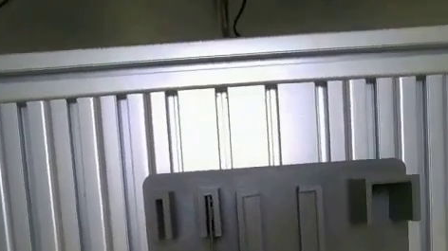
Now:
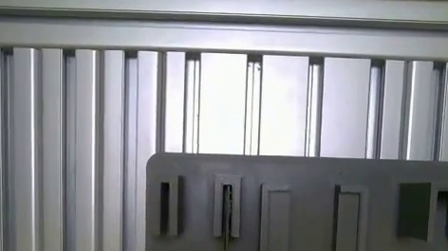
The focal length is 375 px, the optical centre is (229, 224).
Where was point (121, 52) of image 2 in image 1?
[113, 96]
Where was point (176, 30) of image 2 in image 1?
[155, 74]
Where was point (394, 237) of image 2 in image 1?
[348, 222]
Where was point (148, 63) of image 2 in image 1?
[136, 103]
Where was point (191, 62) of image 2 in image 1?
[170, 99]
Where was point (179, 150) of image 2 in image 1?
[168, 170]
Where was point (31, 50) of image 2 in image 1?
[41, 102]
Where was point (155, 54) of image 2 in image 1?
[140, 95]
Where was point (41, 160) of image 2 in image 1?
[57, 189]
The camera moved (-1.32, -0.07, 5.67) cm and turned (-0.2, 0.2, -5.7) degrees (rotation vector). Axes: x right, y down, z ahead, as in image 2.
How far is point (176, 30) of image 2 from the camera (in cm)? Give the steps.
Match in image 1: (155, 74)
Lens distortion: small
With the camera's turn undone = (155, 74) rotated by (0.2, -0.2, 5.7) degrees = (169, 66)
Shift in y = 66 − 30 = 36 px
Pixels from centre = 66 − 224 = -158 px
Depth = (focal length × move down − pixels from centre × move ahead) ÷ shift = (375 × (-0.07) − (-158) × 5.67) ÷ 36 = (-26.25 − (-895.86)) ÷ 36 = 869.61 ÷ 36 = 24.2 cm
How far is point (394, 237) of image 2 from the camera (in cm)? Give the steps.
Match in image 1: (348, 222)
Lens distortion: small
With the camera's turn undone = (348, 222) rotated by (0.2, -0.2, 5.7) degrees = (346, 232)
Shift in x = 346 − 394 = -48 px
Pixels from centre = 346 − 229 = 117 px
Depth = (focal length × move right − pixels from centre × move ahead) ÷ shift = (375 × (-1.32) − 117 × 5.67) ÷ (-48) = (-495 − 663.39) ÷ (-48) = -1158.39 ÷ (-48) = 24.1 cm
